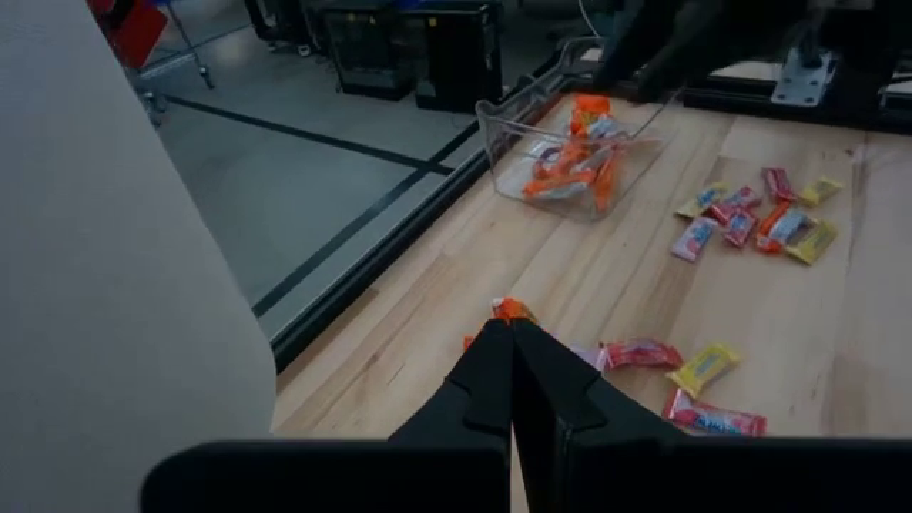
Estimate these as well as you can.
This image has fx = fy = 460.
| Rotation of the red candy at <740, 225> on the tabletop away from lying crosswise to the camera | 49 degrees |
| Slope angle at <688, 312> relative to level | 0 degrees |
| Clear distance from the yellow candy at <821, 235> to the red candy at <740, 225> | 3 centimeters |
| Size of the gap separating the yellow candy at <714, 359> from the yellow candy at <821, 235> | 13 centimeters |
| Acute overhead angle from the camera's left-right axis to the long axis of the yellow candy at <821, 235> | 33 degrees |
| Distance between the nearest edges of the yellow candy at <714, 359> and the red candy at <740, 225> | 12 centimeters |
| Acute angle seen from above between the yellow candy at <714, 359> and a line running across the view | 32 degrees |
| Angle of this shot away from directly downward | 48 degrees |
